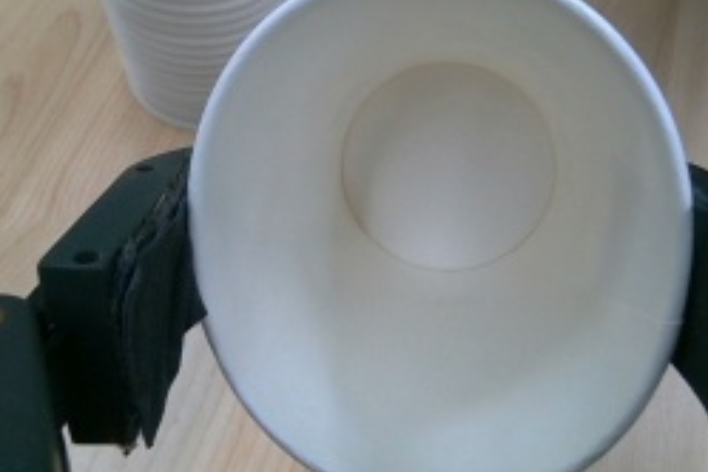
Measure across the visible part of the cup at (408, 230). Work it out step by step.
Real size ≈ 6.8 cm
Endpoints: (191, 230), (689, 230)
Size in pixels = 689 - 191 = 498 px
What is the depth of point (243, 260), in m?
0.10
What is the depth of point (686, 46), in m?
0.31
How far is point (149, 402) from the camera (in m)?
0.08
